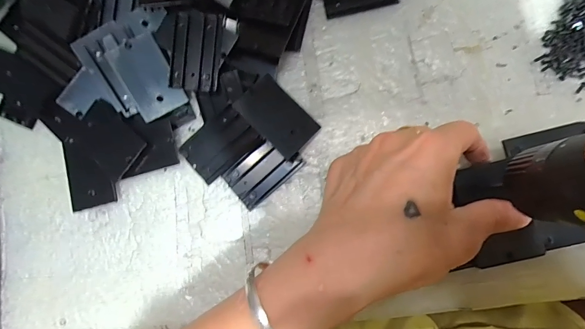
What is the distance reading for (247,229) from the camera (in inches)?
9.46

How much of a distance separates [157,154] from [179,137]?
2.1cm

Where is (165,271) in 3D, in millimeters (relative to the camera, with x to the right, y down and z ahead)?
(-94, 79, 243)

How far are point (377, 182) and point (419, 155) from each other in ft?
0.080

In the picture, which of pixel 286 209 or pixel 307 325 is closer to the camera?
pixel 307 325

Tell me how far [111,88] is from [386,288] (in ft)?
0.757

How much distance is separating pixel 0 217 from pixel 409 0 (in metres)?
0.362

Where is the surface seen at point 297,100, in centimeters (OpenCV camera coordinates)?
(0.4, -4.7, 24.2)

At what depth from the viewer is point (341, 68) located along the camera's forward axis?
24.6 centimetres

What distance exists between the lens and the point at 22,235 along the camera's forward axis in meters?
0.264

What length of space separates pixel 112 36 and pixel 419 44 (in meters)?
0.223

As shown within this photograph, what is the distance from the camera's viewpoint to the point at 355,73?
245 mm

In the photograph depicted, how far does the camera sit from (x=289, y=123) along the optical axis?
0.779 ft

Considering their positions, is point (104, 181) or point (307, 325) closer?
point (307, 325)

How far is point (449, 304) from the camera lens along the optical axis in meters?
0.221

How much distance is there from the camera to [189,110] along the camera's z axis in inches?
10.04

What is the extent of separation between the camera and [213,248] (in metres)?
0.242

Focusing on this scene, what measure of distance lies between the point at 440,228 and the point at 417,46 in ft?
0.483

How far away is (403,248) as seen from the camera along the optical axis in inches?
5.79

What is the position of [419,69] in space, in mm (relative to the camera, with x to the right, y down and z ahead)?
(93, -69, 239)

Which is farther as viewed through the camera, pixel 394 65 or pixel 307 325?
pixel 394 65
